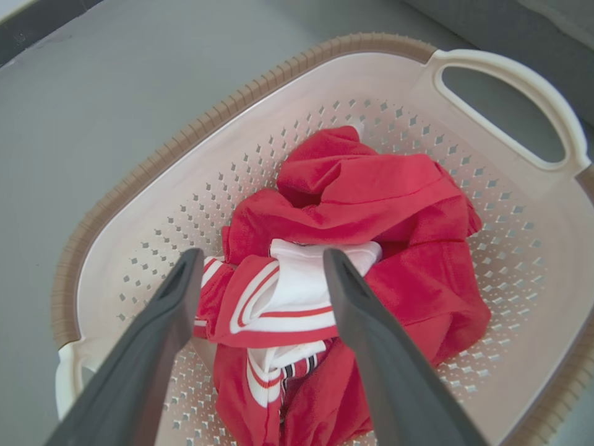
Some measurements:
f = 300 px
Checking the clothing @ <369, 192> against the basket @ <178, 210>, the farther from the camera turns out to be the basket.
